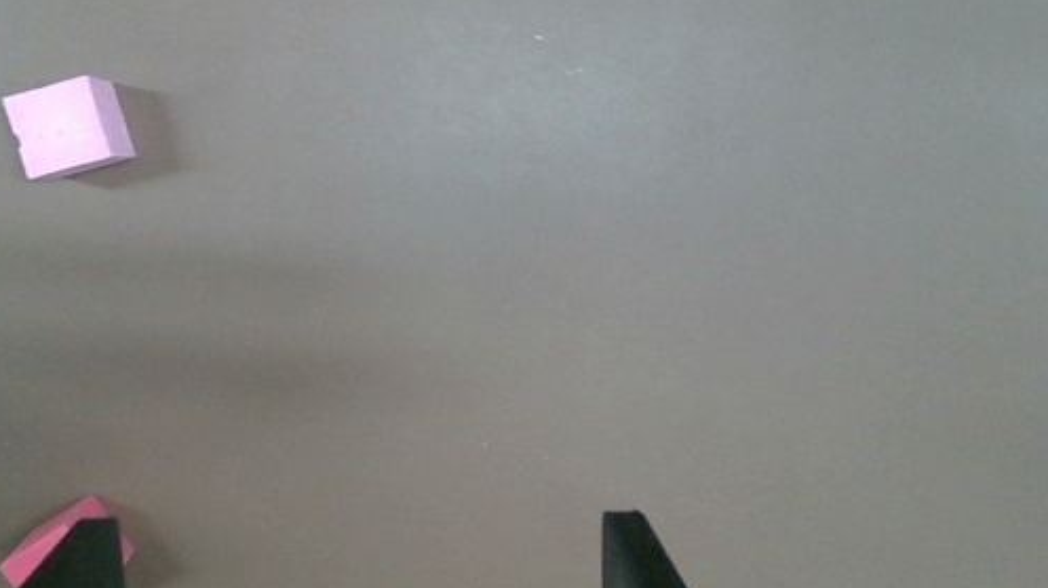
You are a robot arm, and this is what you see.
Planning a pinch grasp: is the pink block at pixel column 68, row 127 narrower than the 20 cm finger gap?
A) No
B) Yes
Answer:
B
